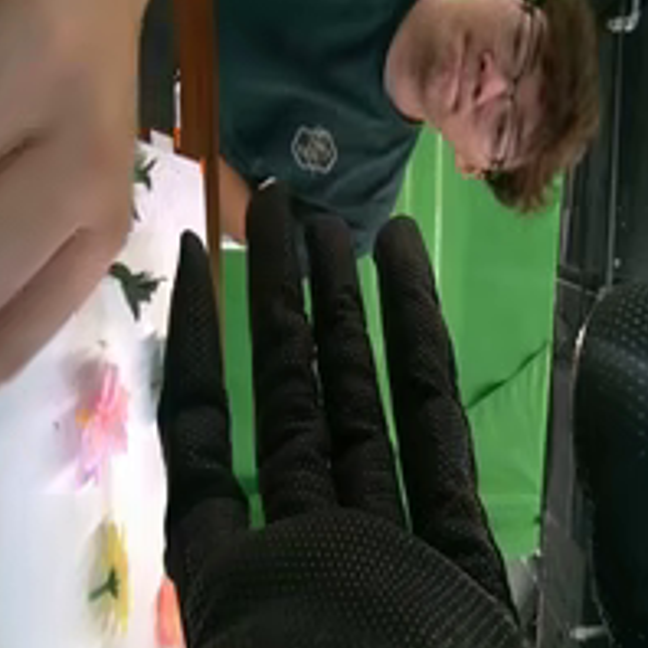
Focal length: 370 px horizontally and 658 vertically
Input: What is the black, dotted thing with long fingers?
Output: It is a black gloved hand with a dotted texture.
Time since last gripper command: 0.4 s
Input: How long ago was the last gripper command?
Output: 0.4 s ago
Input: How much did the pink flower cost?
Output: I can't tell the pink flower's price from the photo.
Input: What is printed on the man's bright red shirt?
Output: His shirt is dark teal, not bright red, and it has a light geometric emblem on it.
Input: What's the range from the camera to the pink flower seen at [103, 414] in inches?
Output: 10
